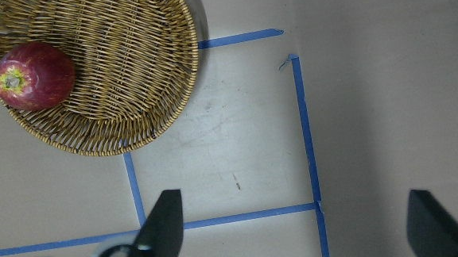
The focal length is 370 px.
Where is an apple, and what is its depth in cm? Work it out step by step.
Position in the image: (37, 75)
Edges: (37, 41), (37, 109)
Apparent span = 109 - 41 = 68 px
Physical span ≈ 7.5 cm
Depth = focal length * physical span / apparent span = 370 * 7.5 / 68 = 40.8 cm
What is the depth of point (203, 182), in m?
0.491
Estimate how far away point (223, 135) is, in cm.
47.9
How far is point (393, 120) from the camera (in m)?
0.474
